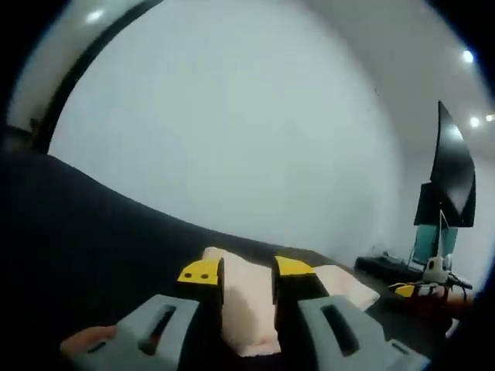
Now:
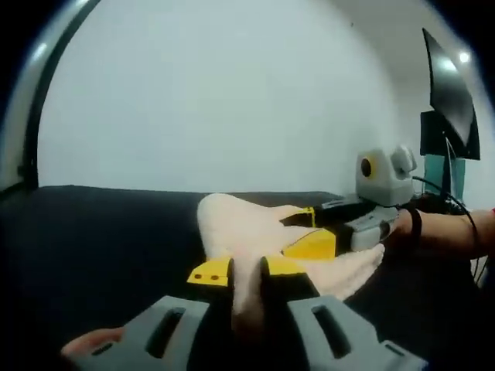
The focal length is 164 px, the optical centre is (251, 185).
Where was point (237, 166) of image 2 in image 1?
[239, 212]
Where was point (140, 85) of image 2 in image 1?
[173, 108]
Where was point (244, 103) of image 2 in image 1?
[260, 156]
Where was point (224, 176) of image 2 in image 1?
[225, 218]
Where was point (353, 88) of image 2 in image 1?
[362, 156]
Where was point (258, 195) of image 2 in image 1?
[251, 244]
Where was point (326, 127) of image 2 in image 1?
[328, 191]
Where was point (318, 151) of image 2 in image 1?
[316, 213]
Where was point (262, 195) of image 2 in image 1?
[254, 243]
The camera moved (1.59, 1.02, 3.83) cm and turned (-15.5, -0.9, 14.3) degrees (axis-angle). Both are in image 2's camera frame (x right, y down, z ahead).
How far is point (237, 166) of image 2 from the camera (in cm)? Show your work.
In image 1: (239, 212)
Lens distortion: small
With the camera's turn undone = (239, 212) rotated by (15.5, 0.9, -14.3) degrees = (243, 170)
Parallax in x = 243 − 237 = 6 px, too small to triangulate
Depth by eye ≈ 51.8 cm
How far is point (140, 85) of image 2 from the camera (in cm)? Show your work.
In image 1: (173, 108)
Lens distortion: too large to triangulate
Depth by eye ≈ 30.9 cm
